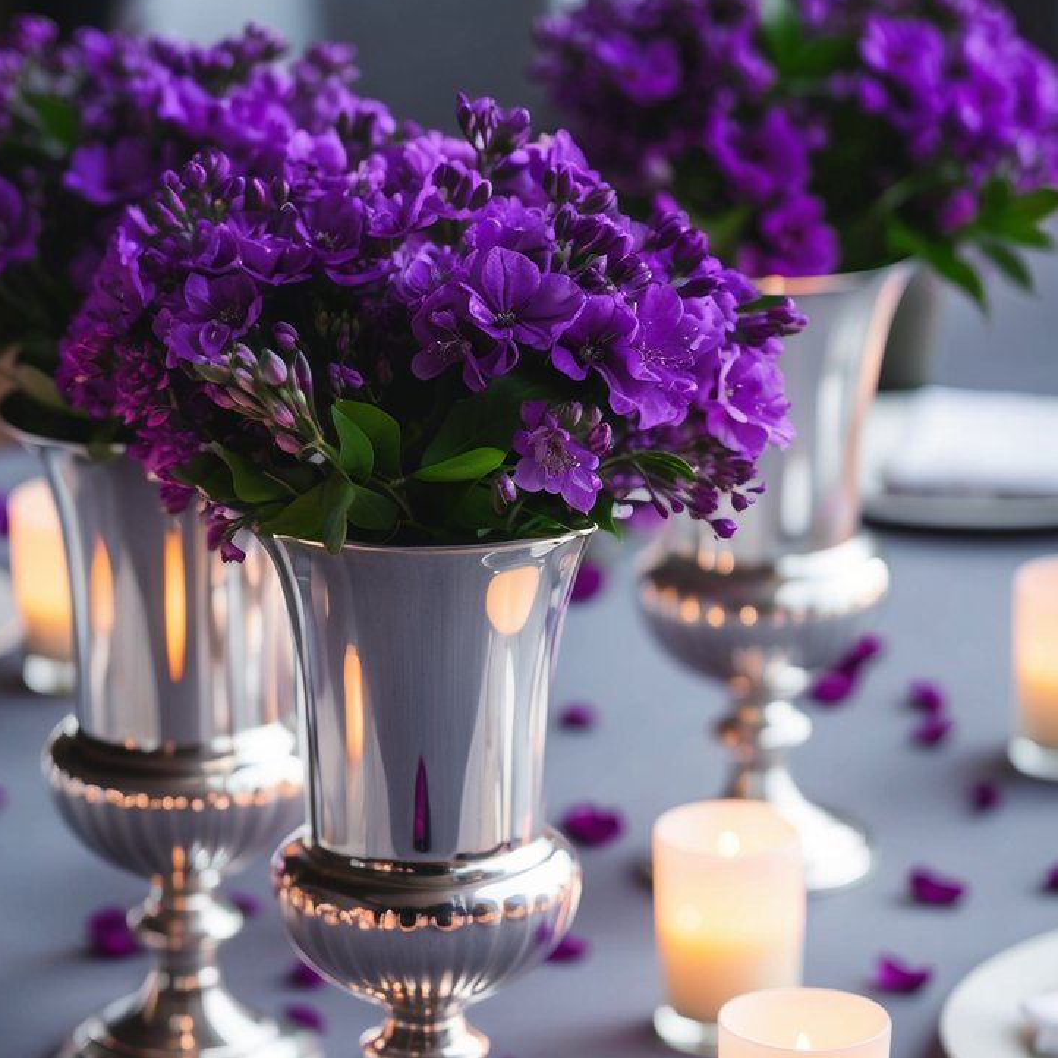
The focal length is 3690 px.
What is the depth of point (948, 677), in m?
1.536
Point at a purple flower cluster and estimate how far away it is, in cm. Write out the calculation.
Location: (424, 336)
Edge pixels: (88, 299), (777, 374)
Span in pixels = √((777 - 88)² + (374 - 299)²) = 693 px
Physical span ≈ 19.2 cm
Distance from the camera = focal length · physical span / span in pixels = 3690 · 19.2 / 693 = 102.2 cm
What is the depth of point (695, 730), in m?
1.492
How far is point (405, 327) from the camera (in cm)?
102.7
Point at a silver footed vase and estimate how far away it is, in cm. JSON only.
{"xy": [428, 871], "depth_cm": 107.8}
